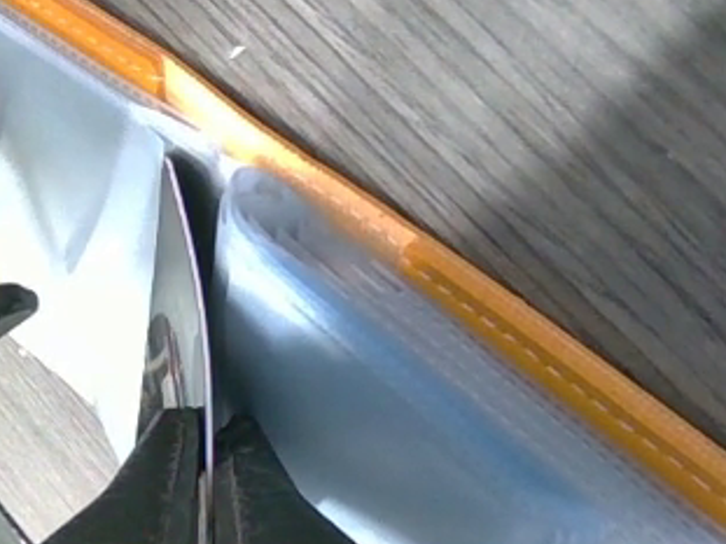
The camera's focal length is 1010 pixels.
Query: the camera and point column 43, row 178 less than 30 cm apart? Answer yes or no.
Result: Yes.
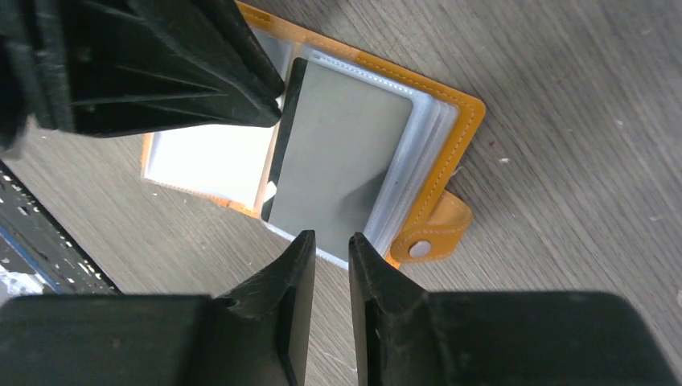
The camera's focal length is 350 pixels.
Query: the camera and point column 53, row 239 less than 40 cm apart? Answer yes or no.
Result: Yes.
